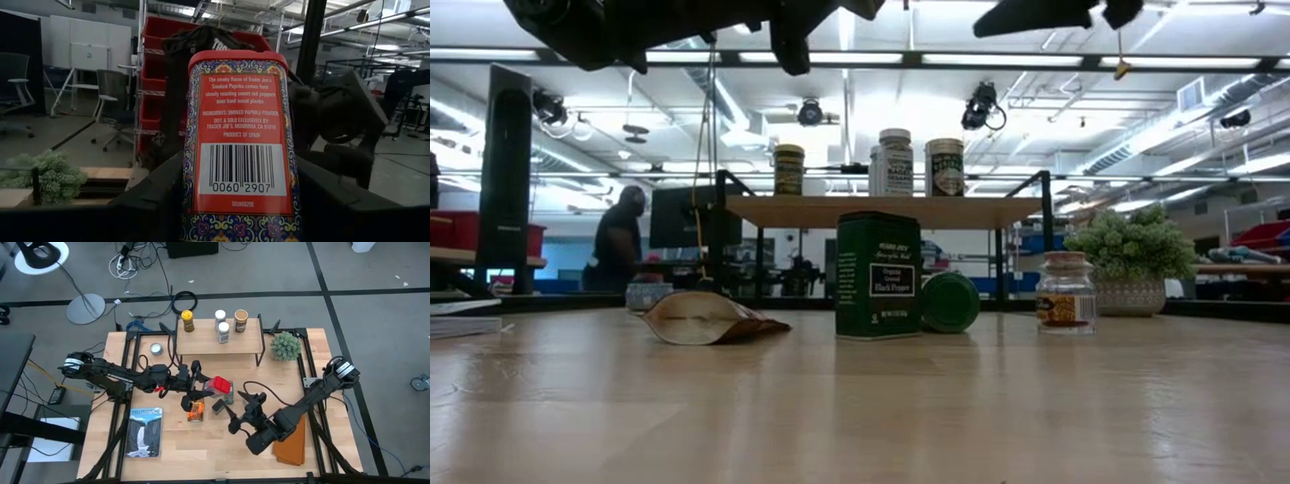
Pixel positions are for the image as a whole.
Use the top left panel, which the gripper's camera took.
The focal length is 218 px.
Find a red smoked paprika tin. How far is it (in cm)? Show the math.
Position in the image: (239, 140)
Endpoints: (184, 145), (293, 145)
Span in the image = 293 - 184 = 109 px
Actual span ~ 4.2 cm
Distance = focal length * actual span / span in the image = 218 * 4.2 / 109 = 8.4 cm
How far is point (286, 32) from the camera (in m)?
4.612
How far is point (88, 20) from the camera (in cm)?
447.4
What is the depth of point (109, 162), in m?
2.456
